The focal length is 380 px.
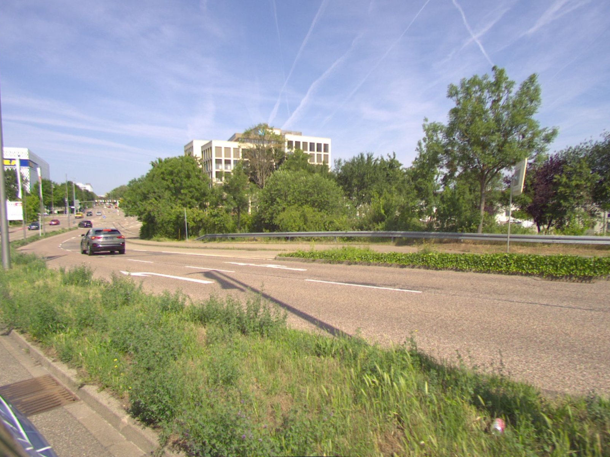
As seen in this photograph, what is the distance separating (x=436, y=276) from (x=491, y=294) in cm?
285

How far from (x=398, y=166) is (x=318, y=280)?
41232 millimetres

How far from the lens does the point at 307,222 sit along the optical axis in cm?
2724

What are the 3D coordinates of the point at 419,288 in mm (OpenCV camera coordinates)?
(2399, 1221, 7879)

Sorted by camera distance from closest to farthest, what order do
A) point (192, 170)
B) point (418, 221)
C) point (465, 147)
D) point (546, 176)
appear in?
point (465, 147) < point (418, 221) < point (546, 176) < point (192, 170)

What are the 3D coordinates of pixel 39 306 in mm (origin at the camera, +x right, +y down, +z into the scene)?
(-4898, 1404, 7156)

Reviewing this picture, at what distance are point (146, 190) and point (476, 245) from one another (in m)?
48.3

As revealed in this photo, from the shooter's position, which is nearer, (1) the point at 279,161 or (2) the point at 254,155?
(1) the point at 279,161

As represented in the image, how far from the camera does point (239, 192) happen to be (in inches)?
1248

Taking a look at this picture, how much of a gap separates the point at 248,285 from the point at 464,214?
56.2 ft

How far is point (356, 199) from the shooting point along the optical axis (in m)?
42.9

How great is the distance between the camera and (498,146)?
19.2 meters

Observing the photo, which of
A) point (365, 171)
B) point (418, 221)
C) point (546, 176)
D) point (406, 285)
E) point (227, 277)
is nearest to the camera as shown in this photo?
point (406, 285)

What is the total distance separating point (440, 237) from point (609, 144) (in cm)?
2757

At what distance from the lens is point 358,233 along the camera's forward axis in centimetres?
2547

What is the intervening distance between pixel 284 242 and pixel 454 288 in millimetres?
20428

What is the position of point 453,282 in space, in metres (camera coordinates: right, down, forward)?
(3.49, 1.22, 8.89)

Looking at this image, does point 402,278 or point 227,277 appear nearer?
point 402,278

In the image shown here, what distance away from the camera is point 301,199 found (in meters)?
33.0

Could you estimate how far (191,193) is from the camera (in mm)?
60538

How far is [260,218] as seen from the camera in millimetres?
37843

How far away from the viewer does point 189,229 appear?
4739 cm

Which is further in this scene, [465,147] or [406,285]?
[465,147]
